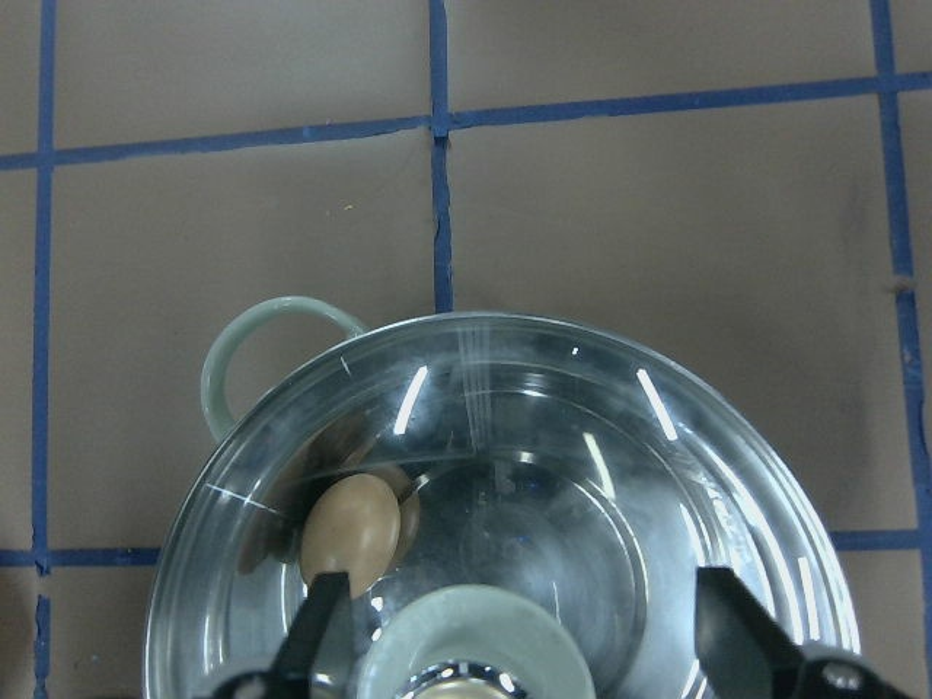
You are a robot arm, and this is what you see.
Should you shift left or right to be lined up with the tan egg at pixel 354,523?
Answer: left
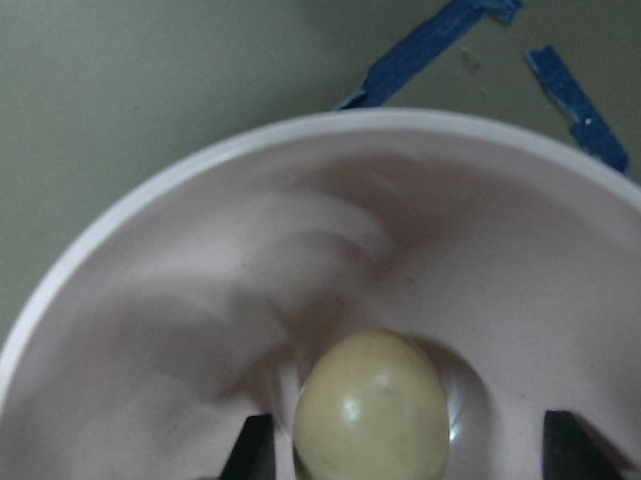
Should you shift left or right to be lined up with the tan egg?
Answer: left
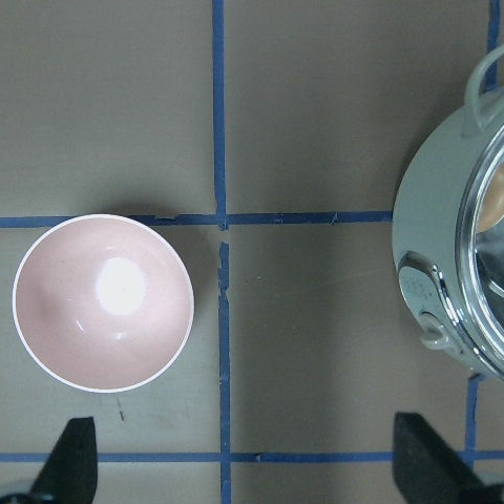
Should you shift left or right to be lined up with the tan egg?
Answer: right
